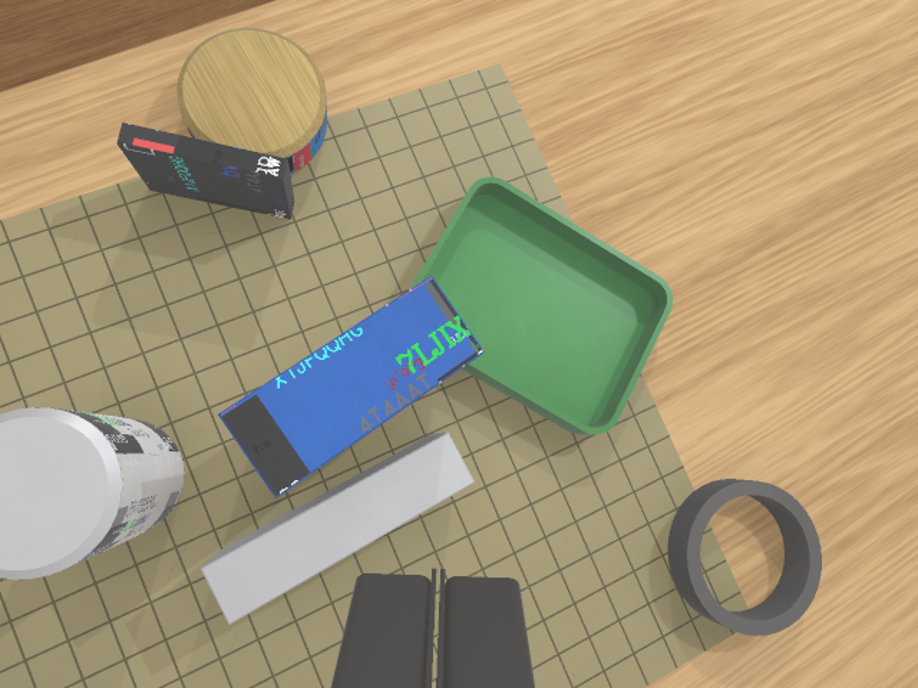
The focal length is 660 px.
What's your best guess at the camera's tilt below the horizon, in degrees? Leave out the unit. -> 76
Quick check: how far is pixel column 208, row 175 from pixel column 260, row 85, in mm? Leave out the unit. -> 68
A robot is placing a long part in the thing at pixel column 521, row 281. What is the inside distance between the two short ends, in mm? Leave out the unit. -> 144
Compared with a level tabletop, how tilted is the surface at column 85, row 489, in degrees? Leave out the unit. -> 0
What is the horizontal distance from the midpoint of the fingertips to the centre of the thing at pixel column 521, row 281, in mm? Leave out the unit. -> 157
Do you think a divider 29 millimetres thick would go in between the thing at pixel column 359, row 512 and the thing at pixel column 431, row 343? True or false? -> false
